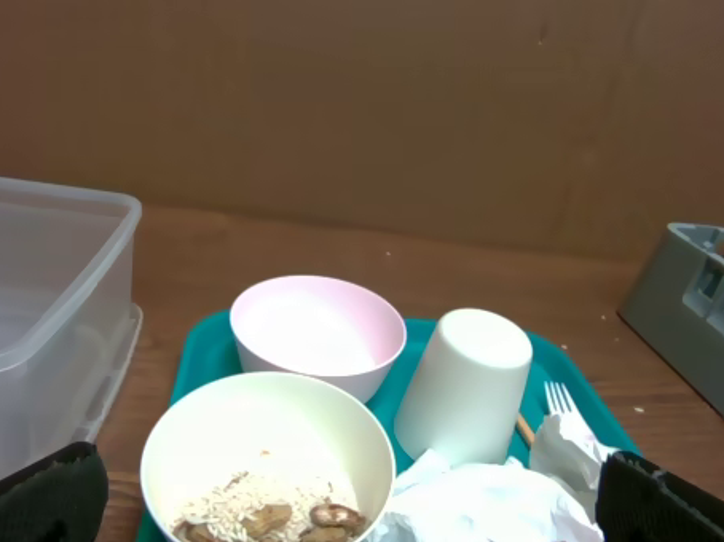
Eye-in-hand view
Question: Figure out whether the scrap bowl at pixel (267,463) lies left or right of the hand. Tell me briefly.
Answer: I'm going with left.

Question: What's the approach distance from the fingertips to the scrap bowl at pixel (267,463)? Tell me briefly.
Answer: That'd be 141 mm.

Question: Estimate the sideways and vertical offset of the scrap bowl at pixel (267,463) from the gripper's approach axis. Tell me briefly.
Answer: Move the gripper 47 mm left and 138 mm down.

